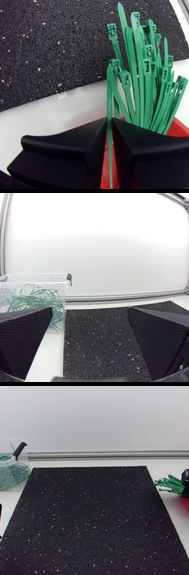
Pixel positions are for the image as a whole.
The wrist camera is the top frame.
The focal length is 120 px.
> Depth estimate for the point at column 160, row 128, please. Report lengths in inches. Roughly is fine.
5 in
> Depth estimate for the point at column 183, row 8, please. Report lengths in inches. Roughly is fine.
9 in
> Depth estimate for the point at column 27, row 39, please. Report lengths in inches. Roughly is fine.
6 in
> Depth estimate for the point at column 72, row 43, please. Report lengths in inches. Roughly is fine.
6 in
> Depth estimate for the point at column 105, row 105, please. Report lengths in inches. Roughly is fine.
7 in
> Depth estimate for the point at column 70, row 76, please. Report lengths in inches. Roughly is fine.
6 in
